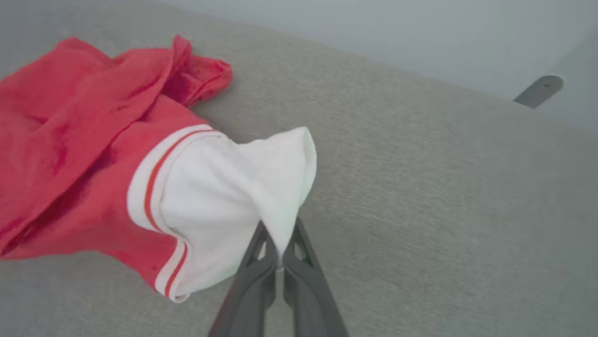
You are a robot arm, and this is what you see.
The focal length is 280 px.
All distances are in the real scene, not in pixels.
- the spot at (382,97) distance from the spot at (212,196): 230 millimeters
- more distant: the spot at (369,104) or the spot at (456,275): the spot at (369,104)
- the spot at (88,161) or the spot at (347,130) nearer camera: the spot at (88,161)
- closer to camera (the spot at (212,196) vs the spot at (493,54)): the spot at (212,196)
- the spot at (88,161) to the spot at (369,104) straight line: 240 millimeters
- depth reading for the spot at (382,97): 296 millimeters
- dist the spot at (456,275) to the spot at (493,54): 346 millimeters
